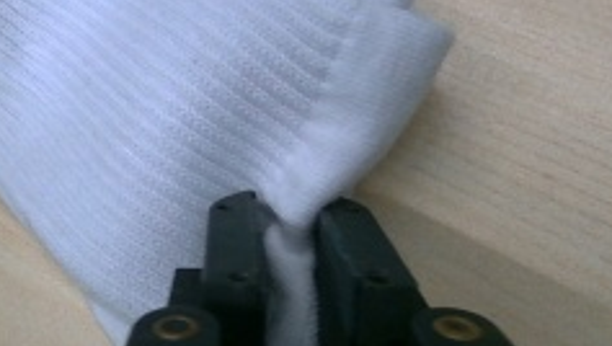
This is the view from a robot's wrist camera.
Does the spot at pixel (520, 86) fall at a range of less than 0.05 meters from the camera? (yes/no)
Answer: No
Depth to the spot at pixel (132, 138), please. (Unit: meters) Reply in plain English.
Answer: As far as I can tell, the spot at pixel (132, 138) is 0.097 meters from the camera.
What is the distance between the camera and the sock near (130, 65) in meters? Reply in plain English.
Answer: The sock near (130, 65) lies at roughly 0.100 meters from the camera.
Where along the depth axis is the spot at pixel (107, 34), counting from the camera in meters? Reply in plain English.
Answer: The camera depth at the spot at pixel (107, 34) is 0.102 meters.
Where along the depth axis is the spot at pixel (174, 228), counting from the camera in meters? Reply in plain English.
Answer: The spot at pixel (174, 228) has a depth from the camera of 0.095 meters.
